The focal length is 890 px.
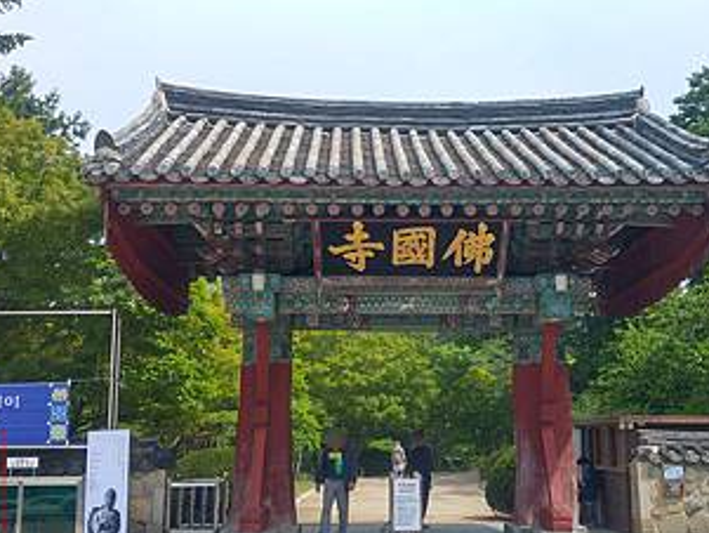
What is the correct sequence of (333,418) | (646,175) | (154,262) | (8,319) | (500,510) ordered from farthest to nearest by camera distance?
(333,418), (500,510), (8,319), (154,262), (646,175)

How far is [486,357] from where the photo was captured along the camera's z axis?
3951 cm

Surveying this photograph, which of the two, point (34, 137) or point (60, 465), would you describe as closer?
point (60, 465)

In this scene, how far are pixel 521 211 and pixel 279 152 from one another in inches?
150

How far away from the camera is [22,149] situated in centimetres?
1790

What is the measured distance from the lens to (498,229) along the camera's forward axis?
12.0 meters

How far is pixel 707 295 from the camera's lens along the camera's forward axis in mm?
20518

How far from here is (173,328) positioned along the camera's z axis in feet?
59.1

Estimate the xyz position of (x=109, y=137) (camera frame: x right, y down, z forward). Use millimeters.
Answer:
(-3063, -1627, 11655)

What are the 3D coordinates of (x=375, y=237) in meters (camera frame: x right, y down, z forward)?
(0.30, -0.40, 12.14)

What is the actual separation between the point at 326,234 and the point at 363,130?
348 centimetres

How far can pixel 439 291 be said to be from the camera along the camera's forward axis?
489 inches

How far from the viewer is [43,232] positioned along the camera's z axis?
16.3 m

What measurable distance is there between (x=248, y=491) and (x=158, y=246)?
3.92m

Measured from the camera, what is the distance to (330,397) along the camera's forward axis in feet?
119

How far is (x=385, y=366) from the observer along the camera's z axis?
3640 cm

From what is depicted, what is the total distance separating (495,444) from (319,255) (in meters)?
21.7

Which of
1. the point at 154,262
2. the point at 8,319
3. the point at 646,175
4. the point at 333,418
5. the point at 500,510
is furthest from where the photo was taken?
the point at 333,418

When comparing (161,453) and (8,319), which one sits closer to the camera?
(161,453)

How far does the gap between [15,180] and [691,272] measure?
39.8ft

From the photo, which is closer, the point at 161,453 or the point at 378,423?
the point at 161,453

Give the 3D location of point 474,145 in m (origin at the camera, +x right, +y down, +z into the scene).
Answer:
(1.92, -1.93, 14.05)

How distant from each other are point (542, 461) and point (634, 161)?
4.42 metres
